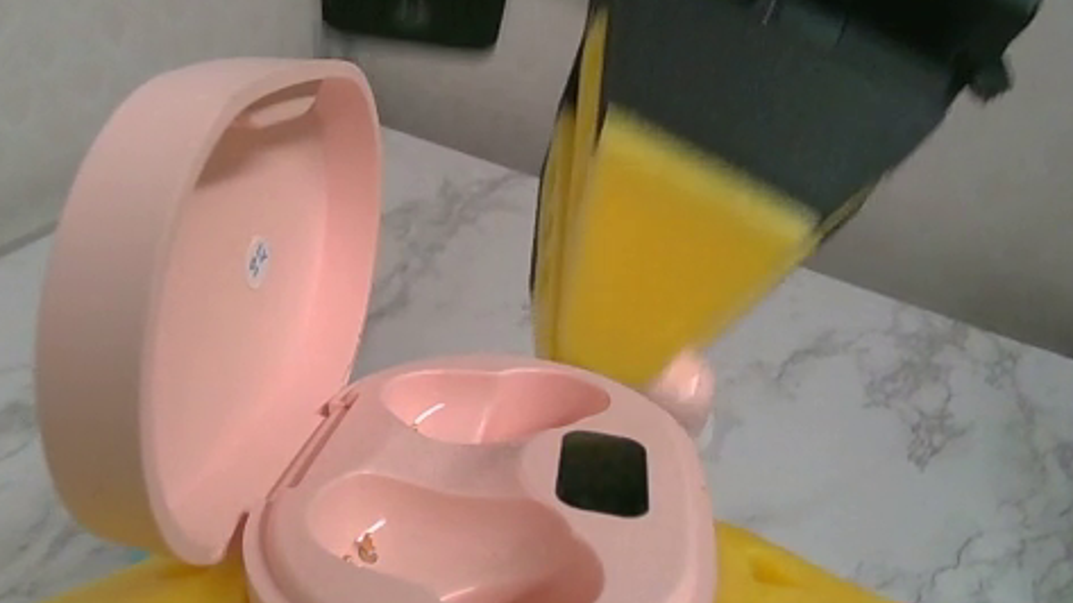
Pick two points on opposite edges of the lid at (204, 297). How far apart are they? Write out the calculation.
Actual span ≈ 4.9 cm
Edges: (152, 549), (255, 59)
Span in pixels = sqrt((255 - 152)^2 + (549 - 59)^2) = 501 px
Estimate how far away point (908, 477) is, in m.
0.520
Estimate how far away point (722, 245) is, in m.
0.131
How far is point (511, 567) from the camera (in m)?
0.083
